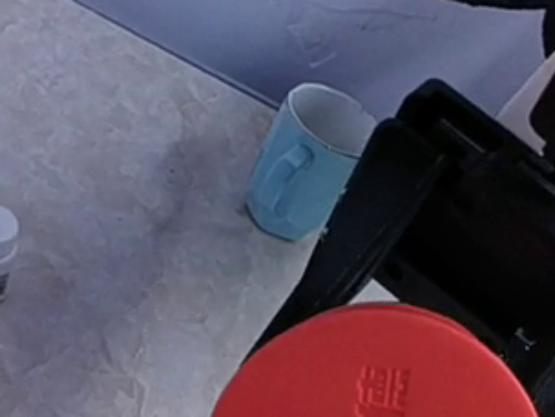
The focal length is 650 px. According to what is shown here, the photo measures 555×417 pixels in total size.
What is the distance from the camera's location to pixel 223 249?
1.650ft

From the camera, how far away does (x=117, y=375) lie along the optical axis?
1.270ft

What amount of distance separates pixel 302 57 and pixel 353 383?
676mm

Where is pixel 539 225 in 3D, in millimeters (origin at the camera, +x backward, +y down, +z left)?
(-163, 6, -70)

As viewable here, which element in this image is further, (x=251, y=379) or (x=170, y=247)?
(x=170, y=247)

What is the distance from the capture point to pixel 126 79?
23.57 inches

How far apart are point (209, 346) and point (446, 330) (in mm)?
368

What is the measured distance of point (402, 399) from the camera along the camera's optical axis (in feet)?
0.26

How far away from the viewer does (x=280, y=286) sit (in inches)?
19.76

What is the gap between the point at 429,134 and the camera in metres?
0.18

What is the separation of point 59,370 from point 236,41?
472mm

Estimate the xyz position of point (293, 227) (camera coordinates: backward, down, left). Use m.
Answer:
(-0.523, 0.015, -0.012)

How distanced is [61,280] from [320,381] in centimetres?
36.8

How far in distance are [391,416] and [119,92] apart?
0.54 m

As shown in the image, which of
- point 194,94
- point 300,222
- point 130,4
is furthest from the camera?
point 130,4

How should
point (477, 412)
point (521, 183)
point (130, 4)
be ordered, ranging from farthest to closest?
point (130, 4) → point (521, 183) → point (477, 412)

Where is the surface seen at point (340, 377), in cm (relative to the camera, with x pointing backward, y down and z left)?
(-8.2, 2.2, -0.8)

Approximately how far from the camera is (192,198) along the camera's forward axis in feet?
1.73

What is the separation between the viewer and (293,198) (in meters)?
0.49

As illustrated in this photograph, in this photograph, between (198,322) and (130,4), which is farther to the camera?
(130,4)

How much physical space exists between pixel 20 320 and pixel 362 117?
11.82 inches

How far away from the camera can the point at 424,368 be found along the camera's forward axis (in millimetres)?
81

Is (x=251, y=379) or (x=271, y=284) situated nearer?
(x=251, y=379)
